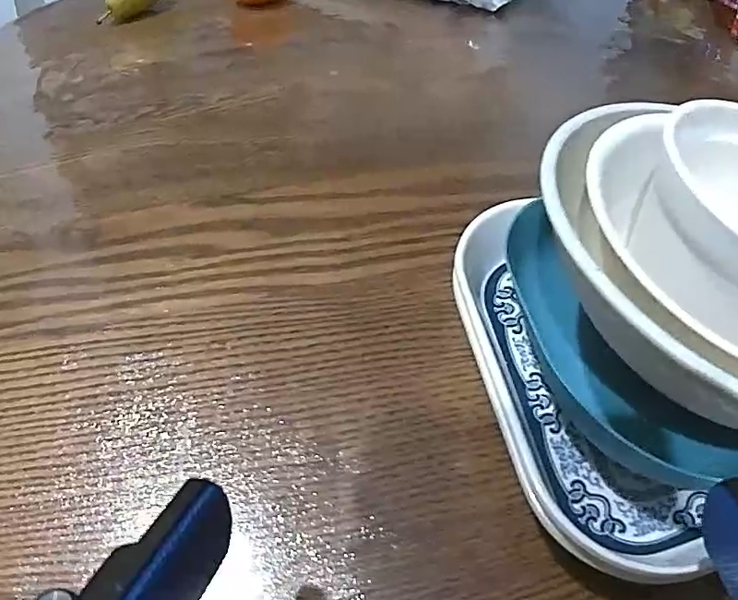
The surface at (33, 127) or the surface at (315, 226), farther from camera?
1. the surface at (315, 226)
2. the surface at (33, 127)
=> 2.
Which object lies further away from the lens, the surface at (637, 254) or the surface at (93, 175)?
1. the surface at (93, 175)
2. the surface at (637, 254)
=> 1.
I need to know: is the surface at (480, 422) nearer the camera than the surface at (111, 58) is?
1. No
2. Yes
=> 2.
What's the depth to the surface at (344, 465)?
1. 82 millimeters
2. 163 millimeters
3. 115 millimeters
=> 2.
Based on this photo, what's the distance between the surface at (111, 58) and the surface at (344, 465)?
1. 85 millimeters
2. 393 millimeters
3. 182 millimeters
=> 2.
